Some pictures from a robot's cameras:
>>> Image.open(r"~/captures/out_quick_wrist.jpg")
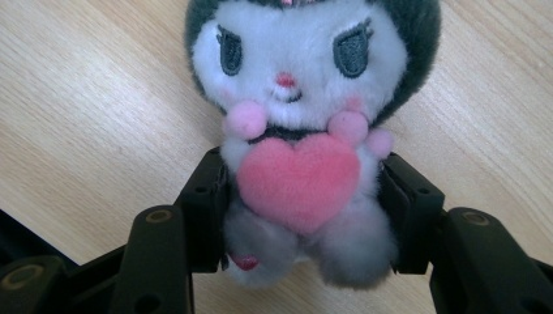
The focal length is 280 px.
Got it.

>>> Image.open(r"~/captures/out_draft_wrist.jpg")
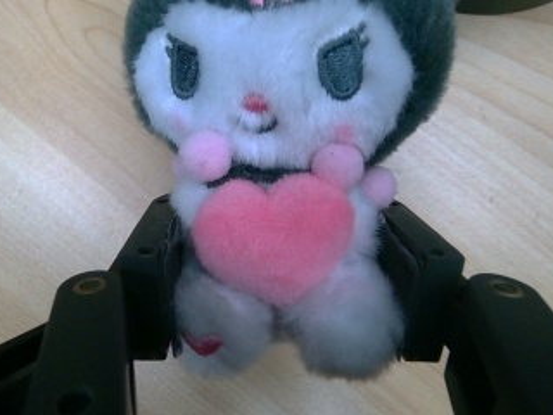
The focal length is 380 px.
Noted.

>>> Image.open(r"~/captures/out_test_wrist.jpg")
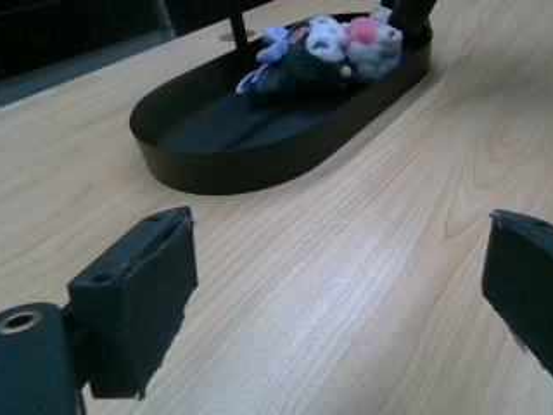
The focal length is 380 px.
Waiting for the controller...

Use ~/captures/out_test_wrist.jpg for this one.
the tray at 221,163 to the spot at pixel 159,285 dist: 14.9 cm
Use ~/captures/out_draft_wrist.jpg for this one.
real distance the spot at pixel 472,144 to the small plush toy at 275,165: 13.1 cm
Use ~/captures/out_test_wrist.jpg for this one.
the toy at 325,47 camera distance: 29.2 cm
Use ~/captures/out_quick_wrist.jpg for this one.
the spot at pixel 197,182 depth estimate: 7.5 cm
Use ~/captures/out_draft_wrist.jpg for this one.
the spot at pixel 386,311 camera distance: 6.9 cm
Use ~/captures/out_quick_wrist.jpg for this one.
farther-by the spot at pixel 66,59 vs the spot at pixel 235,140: 4.7 cm
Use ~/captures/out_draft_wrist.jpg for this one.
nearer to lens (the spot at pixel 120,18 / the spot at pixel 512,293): the spot at pixel 512,293
